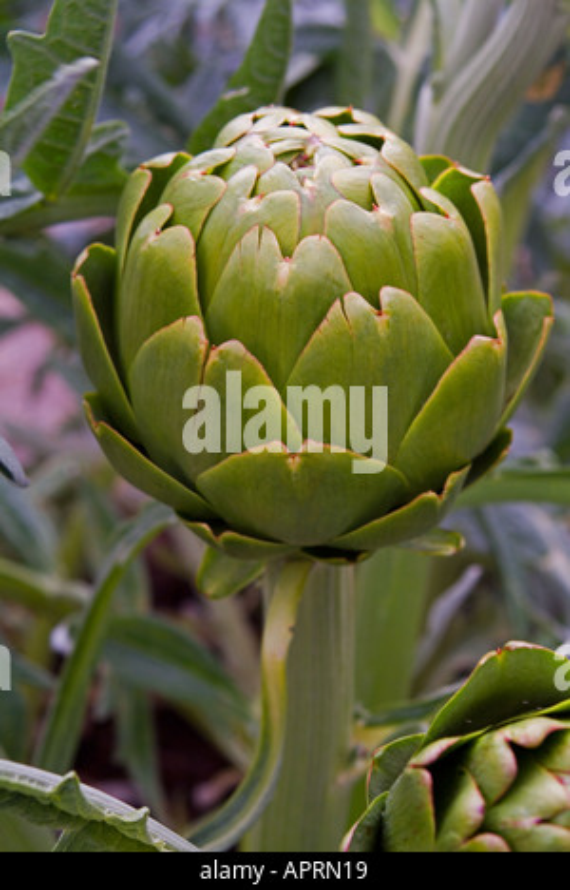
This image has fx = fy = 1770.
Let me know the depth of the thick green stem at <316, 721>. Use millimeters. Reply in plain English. 433 millimeters.
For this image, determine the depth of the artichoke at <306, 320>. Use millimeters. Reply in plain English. Estimated at 359 millimeters.
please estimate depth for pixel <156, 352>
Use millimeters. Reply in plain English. It's 366 millimeters away.
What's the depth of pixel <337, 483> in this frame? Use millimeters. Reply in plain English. Depth: 362 millimeters.
